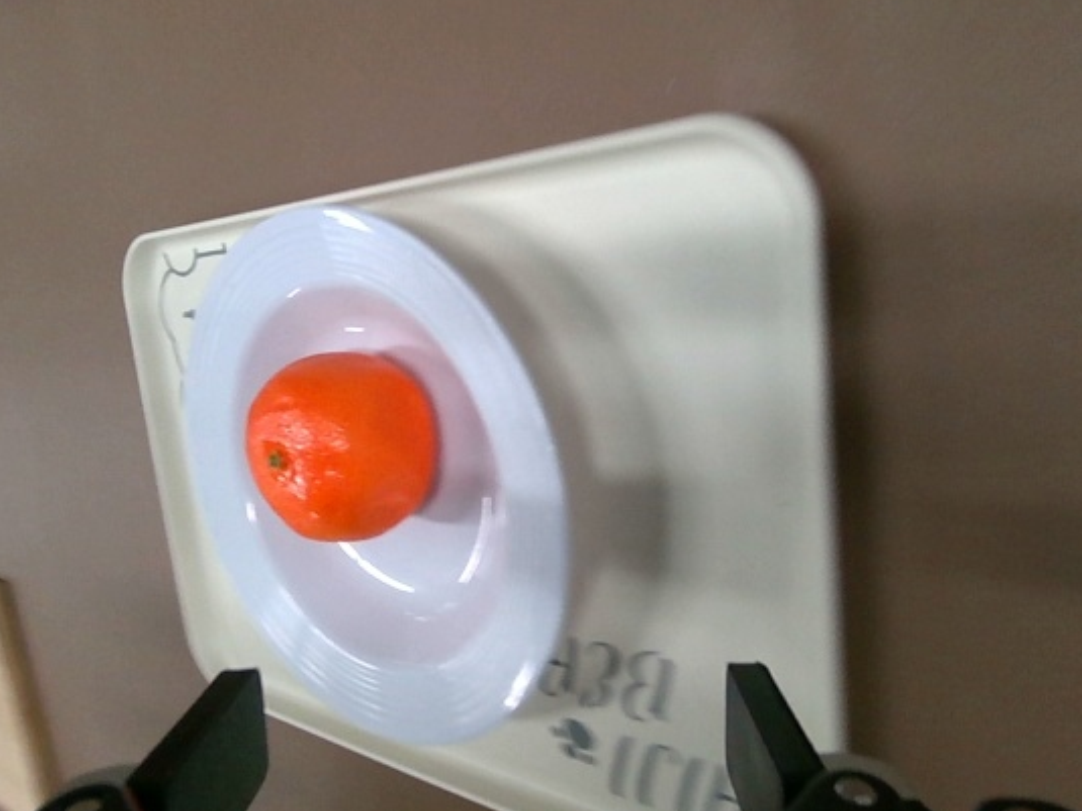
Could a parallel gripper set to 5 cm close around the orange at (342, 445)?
no
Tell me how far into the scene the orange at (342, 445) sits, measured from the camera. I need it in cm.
about 28.4 cm
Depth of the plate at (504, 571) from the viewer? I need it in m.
about 0.310 m
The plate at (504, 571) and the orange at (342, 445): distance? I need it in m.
about 0.081 m
